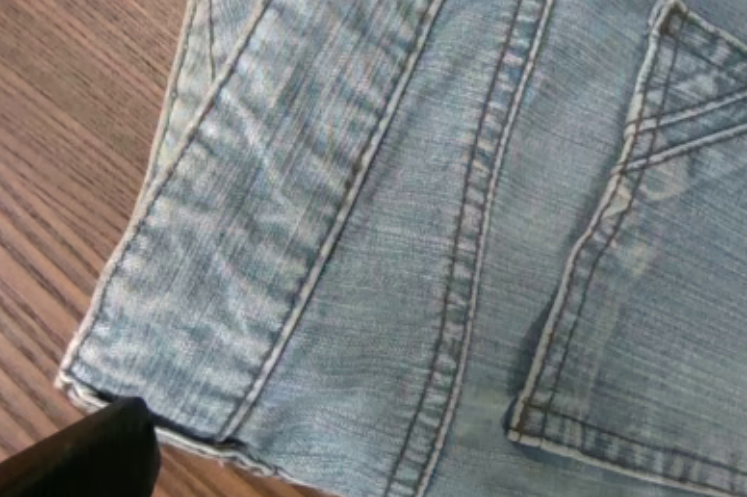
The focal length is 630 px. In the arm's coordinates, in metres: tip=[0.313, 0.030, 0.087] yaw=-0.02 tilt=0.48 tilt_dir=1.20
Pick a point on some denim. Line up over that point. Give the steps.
Denim: pixel (605, 178)
Where the gripper would land: (401, 315)
Gap right in the picture ≈ 0.066 m
Gap up in the picture ≈ 0.044 m
Picture right, in the arm's axes = (cos(yaw), sin(yaw)) = (cos(-0.02), sin(-0.02)) = (1.000, -0.020)
Picture up, in the arm's axes = (-sin(yaw), cos(yaw)) = (0.020, 1.000)
Move = gap right × picture right + gap up × picture up = 0.066 × (1.000, -0.020) + 0.044 × (0.020, 1.000) = (0.067, 0.043) m
New position = tip + move = (0.313, 0.030) + (0.067, 0.043) = (0.380, 0.073) m
Distance to move = √(0.067² + 0.043²) = 0.080 m
Lined up to begin with (within 0.02 m)? 0.080 ≥ 0.02, so no
